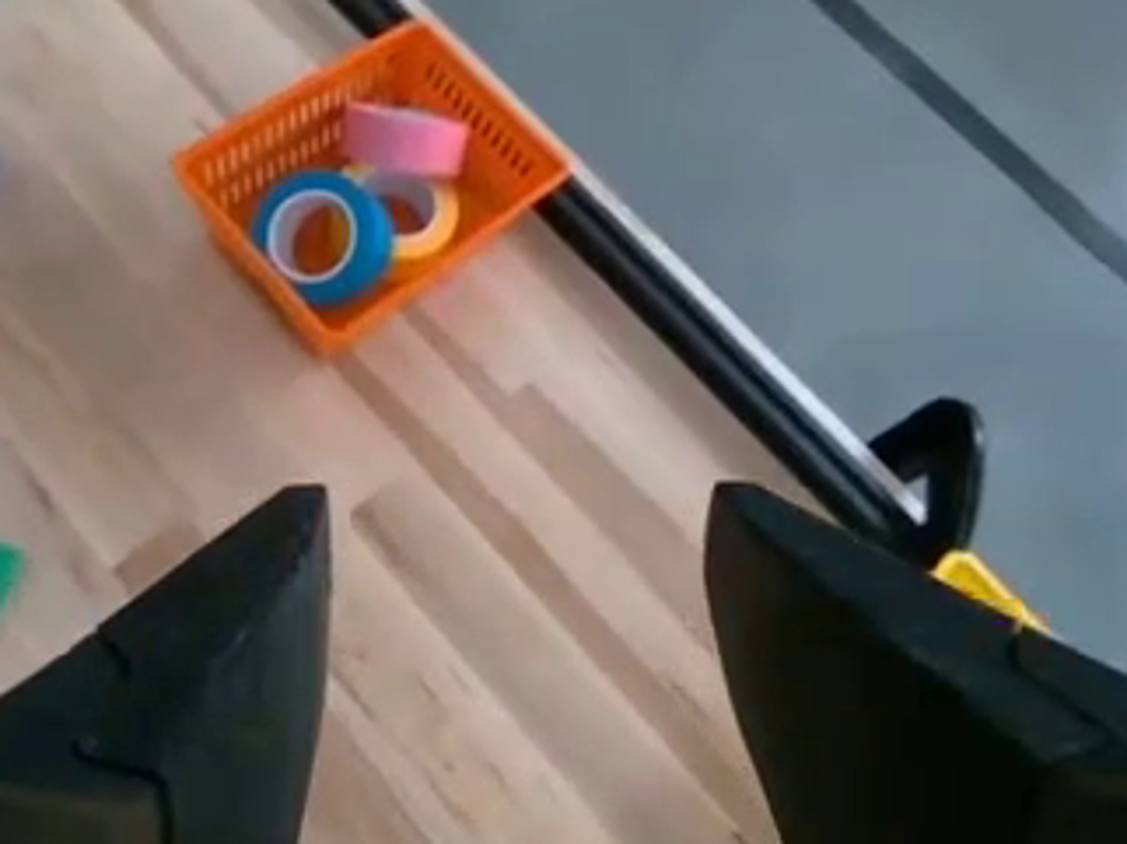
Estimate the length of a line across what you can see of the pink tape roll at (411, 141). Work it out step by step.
Physical size ≈ 5.7 cm
Edges: (345, 131), (463, 151)
Apparent size = √((463 - 345)² + (151 - 131)²) = 120 px
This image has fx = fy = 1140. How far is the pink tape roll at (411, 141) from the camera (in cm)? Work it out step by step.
Distance = focal length · physical size / apparent size = 1140 · 5.7 / 120 = 54.1 cm
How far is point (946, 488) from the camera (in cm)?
52.5
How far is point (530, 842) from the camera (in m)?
0.457
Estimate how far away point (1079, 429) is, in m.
1.648
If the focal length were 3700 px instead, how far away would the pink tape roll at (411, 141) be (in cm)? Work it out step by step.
Distance = focal length · physical size / apparent size = 3700 · 5.7 / 120 = 175.8 cm
